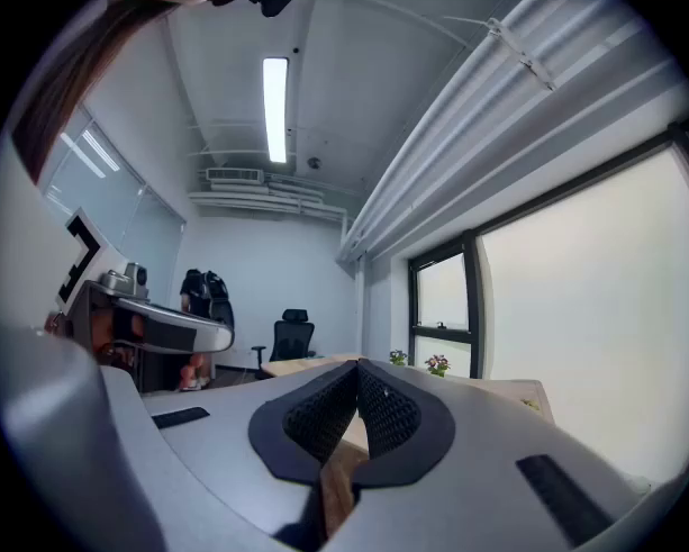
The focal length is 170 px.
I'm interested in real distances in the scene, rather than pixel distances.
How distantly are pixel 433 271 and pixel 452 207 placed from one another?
0.812m

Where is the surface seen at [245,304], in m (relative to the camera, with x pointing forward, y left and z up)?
(2.723, 1.728, -0.484)

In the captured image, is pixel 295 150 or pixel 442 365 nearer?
pixel 442 365

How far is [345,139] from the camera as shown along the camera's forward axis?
203.7 centimetres

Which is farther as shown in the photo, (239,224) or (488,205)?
(239,224)

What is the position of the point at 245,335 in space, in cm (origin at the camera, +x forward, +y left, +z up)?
(260.4, 170.1, -101.0)

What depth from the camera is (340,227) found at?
3.427 meters

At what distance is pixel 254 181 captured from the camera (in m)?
2.402

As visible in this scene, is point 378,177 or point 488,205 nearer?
point 488,205

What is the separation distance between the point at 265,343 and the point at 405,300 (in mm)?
2361

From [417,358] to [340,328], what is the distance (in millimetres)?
1519

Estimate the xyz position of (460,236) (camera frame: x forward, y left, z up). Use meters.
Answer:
(1.342, -1.062, 0.368)

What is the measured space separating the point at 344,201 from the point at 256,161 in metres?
1.804

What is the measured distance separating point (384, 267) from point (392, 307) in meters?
0.598

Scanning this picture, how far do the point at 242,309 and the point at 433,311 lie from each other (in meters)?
2.932

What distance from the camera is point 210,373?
6.111ft

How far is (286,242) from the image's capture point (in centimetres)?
312.3

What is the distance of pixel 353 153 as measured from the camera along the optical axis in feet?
7.421

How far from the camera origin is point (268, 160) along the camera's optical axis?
2.557 metres

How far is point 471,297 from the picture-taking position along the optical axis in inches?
45.03

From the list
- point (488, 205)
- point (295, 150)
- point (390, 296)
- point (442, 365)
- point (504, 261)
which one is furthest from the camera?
point (295, 150)

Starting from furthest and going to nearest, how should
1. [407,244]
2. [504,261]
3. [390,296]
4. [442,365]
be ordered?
1. [390,296]
2. [407,244]
3. [504,261]
4. [442,365]

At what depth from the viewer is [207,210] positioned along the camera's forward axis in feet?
9.442
